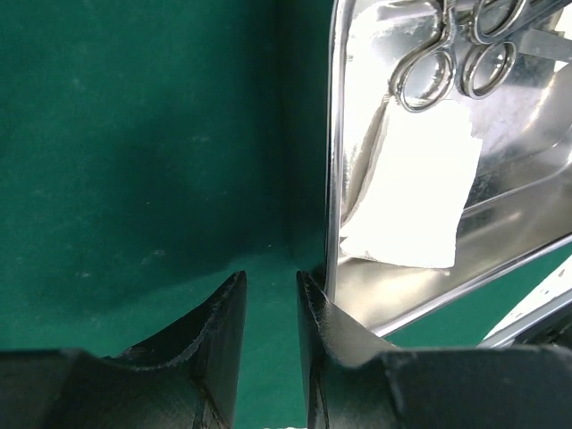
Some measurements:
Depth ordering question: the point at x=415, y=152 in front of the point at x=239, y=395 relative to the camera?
Yes.
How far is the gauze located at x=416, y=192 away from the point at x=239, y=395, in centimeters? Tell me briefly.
About 16.9 centimetres, straight-line.
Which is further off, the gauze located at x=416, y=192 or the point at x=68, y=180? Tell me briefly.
Looks like the gauze located at x=416, y=192.
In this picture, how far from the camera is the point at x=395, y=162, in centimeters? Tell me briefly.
About 15.7 centimetres.
